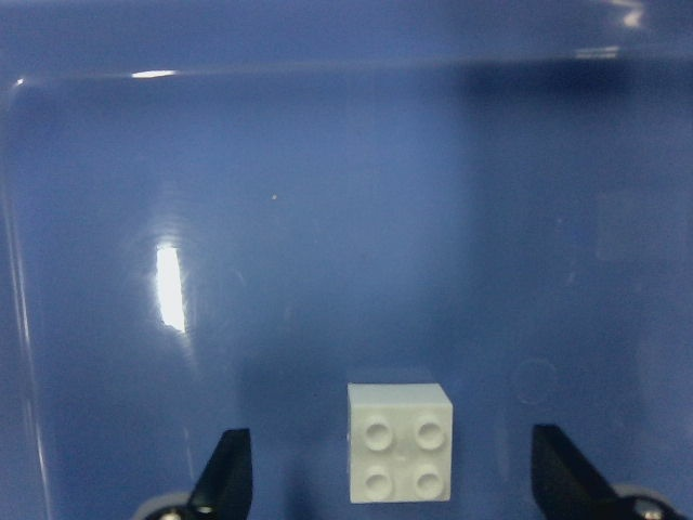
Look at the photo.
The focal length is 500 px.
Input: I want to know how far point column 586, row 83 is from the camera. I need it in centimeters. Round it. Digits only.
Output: 17
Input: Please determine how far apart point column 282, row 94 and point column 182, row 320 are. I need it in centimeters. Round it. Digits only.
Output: 8
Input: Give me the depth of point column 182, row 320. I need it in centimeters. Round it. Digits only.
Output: 17
